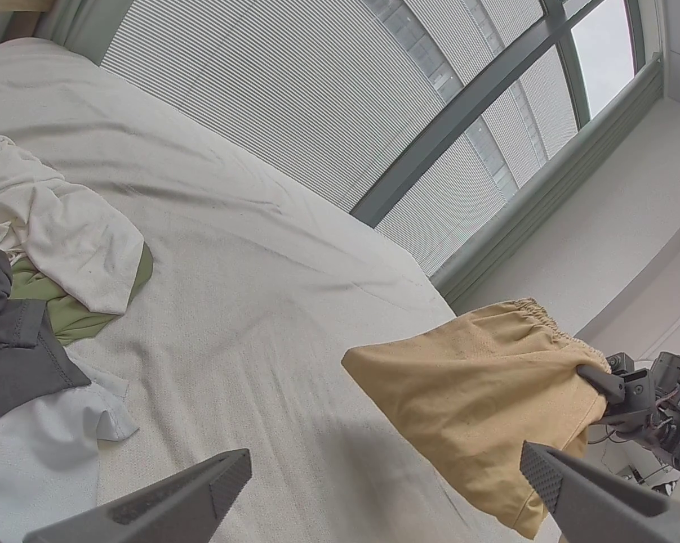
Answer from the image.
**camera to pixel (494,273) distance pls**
Approximately 199.0 cm.

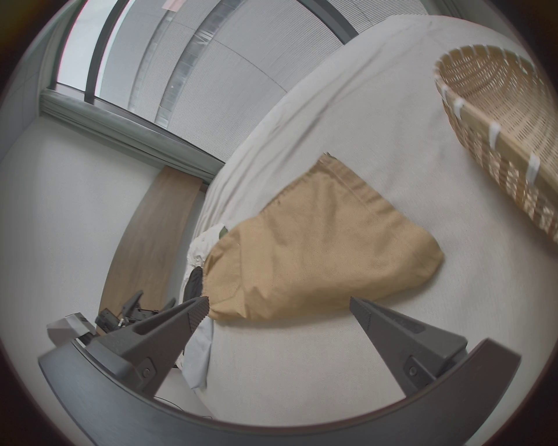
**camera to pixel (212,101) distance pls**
Approximately 86.5 cm.

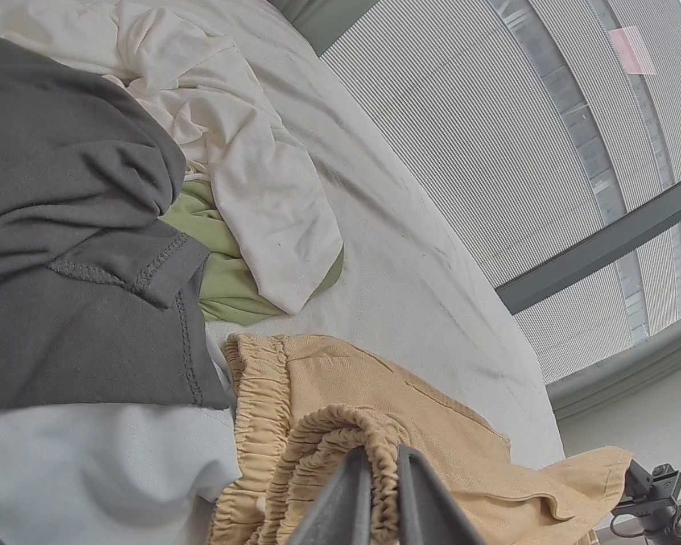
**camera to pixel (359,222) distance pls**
Approximately 39.5 cm.

